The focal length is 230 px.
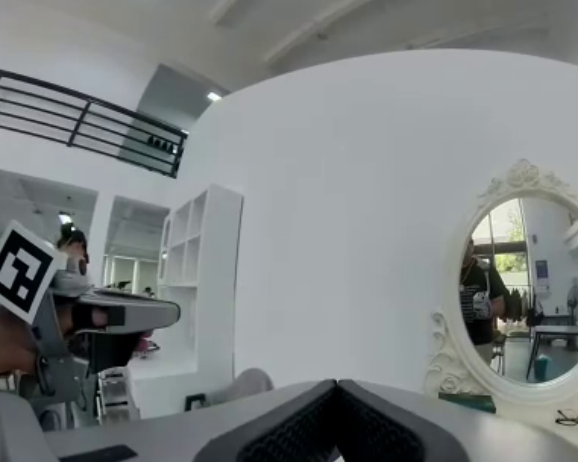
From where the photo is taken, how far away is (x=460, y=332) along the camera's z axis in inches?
19.41

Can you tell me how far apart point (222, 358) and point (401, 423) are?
4.941ft

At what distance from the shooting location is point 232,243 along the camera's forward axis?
1527 millimetres

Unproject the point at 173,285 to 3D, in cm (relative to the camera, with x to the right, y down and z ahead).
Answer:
(-90.2, 39.5, 171.5)

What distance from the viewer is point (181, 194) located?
2.897 metres

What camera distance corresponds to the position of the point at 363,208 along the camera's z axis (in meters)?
0.888

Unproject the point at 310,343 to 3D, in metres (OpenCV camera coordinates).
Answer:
(0.080, 0.490, 0.926)

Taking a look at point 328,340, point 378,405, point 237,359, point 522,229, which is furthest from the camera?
point 237,359

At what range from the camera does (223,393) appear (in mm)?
1168

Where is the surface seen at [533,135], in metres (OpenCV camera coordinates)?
(0.758, -0.356, 0.471)

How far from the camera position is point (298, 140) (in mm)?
1347

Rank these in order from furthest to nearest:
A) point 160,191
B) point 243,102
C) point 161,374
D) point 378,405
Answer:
point 160,191
point 243,102
point 161,374
point 378,405

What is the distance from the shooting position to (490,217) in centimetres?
53.9

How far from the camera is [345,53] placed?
389.5cm

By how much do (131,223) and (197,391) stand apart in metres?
3.517

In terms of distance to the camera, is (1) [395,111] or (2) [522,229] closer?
(2) [522,229]

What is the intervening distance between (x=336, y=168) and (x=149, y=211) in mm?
3247

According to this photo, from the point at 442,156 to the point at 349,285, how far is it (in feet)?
1.966

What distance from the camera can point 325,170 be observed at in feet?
3.635

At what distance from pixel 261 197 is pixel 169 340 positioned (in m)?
1.298

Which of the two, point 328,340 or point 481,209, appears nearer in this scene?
point 481,209

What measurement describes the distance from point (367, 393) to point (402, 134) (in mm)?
991

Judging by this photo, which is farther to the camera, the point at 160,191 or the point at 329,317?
the point at 160,191
